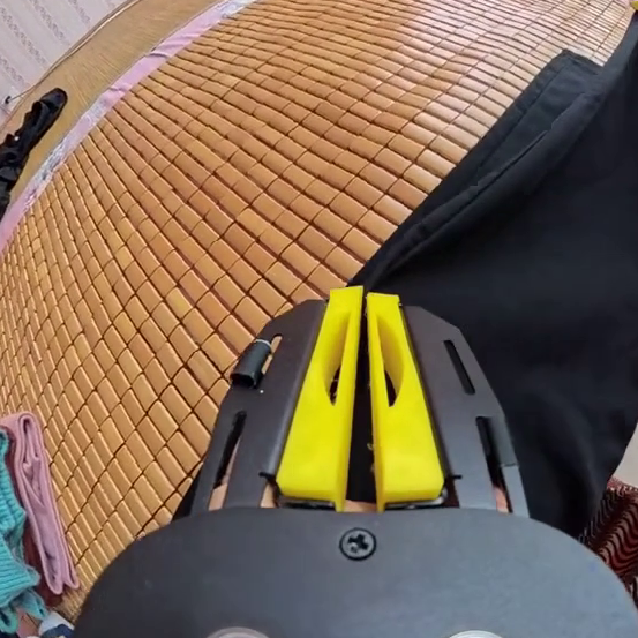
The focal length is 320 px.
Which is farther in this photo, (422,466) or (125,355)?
(125,355)

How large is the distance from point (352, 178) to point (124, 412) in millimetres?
353

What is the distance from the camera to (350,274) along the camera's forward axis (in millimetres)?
293

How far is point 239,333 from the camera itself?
31.0 cm

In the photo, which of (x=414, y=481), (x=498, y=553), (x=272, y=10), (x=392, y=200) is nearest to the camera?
(x=498, y=553)

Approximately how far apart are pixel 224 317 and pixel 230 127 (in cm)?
26.2

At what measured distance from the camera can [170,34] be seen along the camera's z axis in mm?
549

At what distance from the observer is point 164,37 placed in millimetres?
551

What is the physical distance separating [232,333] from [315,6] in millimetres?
606

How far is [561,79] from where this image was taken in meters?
0.273

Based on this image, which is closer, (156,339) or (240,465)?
(240,465)

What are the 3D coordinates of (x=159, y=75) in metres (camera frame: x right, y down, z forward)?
(-0.332, -0.456, 0.490)

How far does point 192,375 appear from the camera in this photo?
1.021 ft

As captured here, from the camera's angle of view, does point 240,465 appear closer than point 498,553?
No

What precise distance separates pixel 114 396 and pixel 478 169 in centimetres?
45.4

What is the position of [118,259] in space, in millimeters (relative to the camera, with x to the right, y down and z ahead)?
(-262, -71, 380)

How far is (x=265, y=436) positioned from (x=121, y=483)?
34.8 cm

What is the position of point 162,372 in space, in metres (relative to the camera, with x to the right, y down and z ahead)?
(-0.164, 0.056, 0.322)

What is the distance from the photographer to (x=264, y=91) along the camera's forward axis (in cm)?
38.9

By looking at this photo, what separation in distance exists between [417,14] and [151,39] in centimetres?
64.7

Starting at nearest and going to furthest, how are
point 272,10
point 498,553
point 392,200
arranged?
point 498,553 → point 392,200 → point 272,10

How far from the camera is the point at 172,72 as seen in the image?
0.480 meters

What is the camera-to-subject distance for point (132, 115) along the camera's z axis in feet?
1.539
